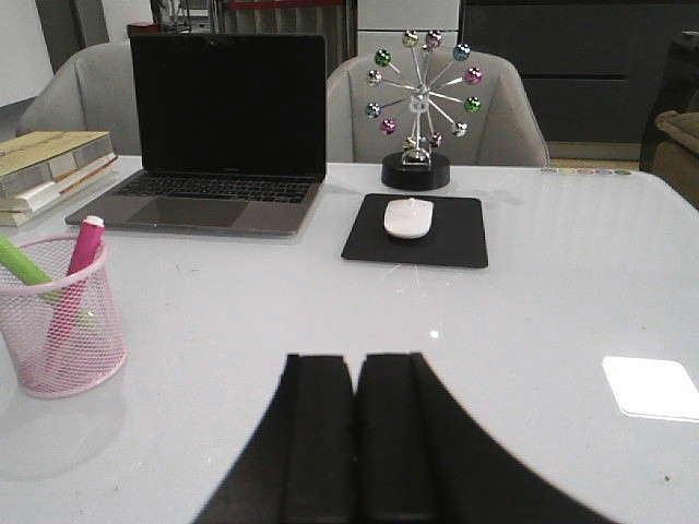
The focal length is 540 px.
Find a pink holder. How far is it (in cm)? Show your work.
Position in the image: (59, 324)
Edges: (44, 238), (73, 393)
Size in pixels = √((73 − 44)² + (393 − 238)²) = 158 px
Physical size ≈ 12.6 cm
Depth = focal length × physical size / size in pixels = 540 × 12.6 / 158 = 43.1 cm
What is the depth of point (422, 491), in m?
0.078
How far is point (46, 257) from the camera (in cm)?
44.4
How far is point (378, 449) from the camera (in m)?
0.086
